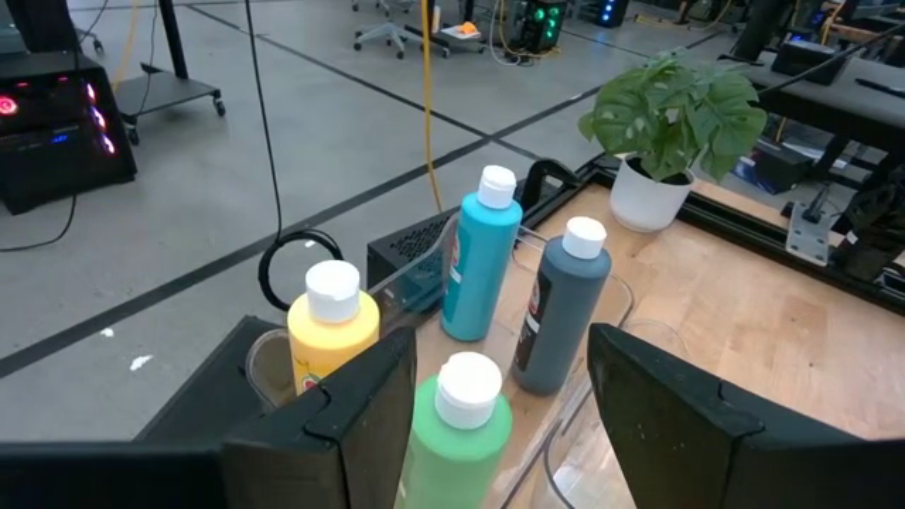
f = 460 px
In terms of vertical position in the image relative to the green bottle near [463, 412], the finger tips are further up.
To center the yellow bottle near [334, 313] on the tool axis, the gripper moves 7.4 cm left and 5.2 cm down.
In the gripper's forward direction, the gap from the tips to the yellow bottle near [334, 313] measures 11.6 cm.
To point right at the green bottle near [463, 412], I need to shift 0.7 cm left and 7.4 cm down.
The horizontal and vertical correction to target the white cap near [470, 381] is 0.4 cm left and 6.2 cm down.
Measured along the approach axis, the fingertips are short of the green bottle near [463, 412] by 6.6 cm.
